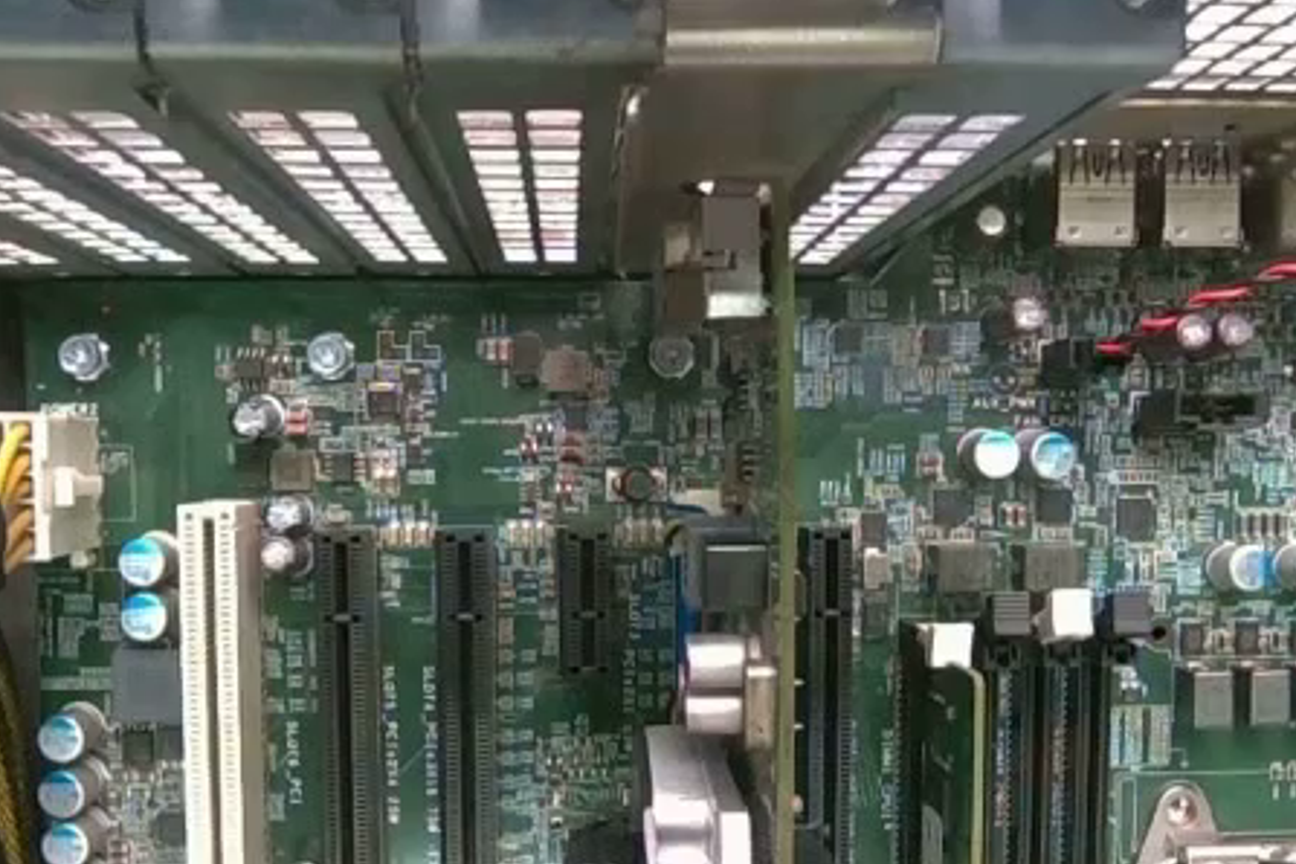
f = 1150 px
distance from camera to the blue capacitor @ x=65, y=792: 190 mm
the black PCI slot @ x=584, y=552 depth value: 189 mm
